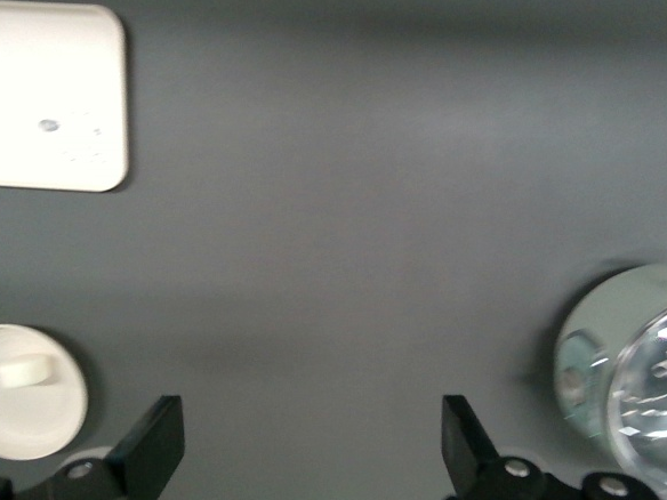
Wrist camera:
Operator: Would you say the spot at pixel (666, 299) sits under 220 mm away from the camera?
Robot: no
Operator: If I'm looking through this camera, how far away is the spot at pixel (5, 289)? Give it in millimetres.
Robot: 604 mm
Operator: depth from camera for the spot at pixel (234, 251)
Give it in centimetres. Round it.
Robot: 59 cm
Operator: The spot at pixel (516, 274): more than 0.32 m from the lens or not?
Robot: yes
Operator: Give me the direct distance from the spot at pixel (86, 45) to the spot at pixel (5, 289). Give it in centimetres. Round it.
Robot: 35 cm
